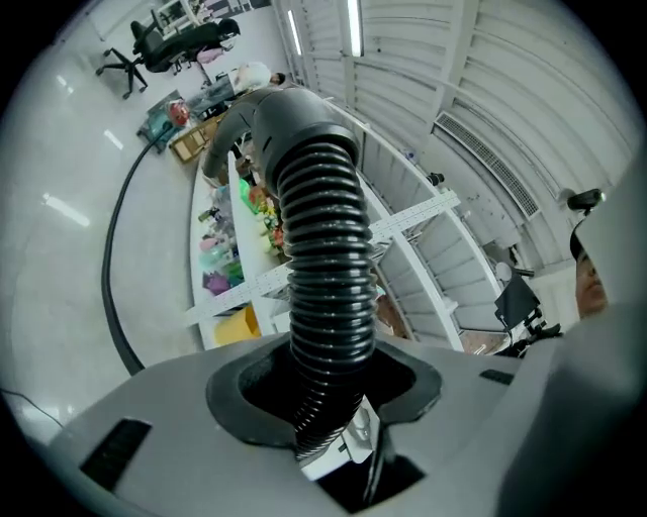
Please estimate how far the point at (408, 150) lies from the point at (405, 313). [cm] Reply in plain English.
The actual distance between the point at (408, 150) and the point at (405, 313) is close to 230.5 centimetres.
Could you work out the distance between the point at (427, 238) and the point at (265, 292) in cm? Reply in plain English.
In the real scene, the point at (427, 238) and the point at (265, 292) are separated by 131.3 centimetres, point to point.
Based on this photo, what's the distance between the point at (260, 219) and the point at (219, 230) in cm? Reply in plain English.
The distance separating the point at (260, 219) and the point at (219, 230) is roughly 35.5 centimetres.
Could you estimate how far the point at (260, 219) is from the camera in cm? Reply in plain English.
In camera coordinates, the point at (260, 219) has a depth of 127.3 centimetres.
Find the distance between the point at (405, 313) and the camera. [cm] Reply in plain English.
The distance from the camera to the point at (405, 313) is 119.3 centimetres.
